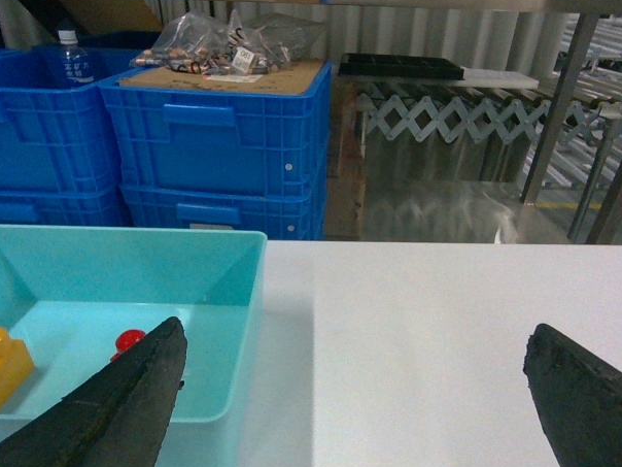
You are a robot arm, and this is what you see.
### Please tell me whether the folding lattice barrier at 444,120 or the surface at 283,404 is farther from the camera.
The folding lattice barrier at 444,120 lies farther out.

### Please tell me whether the steel shelf at 554,120 or the surface at 258,365 is farther from the camera.
The steel shelf at 554,120 lies farther out.

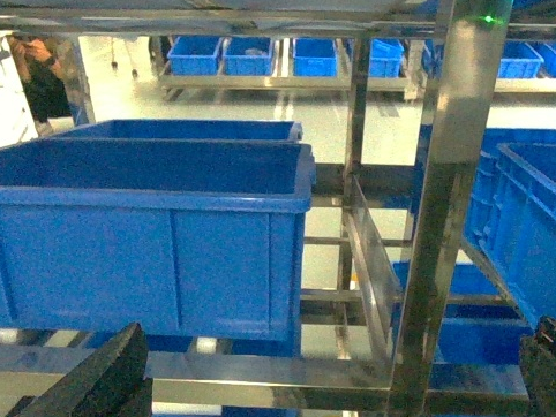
### Please tell me whether the dark blue ribbed crate at 115,234 or the surface at 55,399 is farther from the camera.
The dark blue ribbed crate at 115,234 lies farther out.

### Please tell me whether the surface at 423,247 or the surface at 414,362 is farther from the camera.
The surface at 414,362 lies farther out.

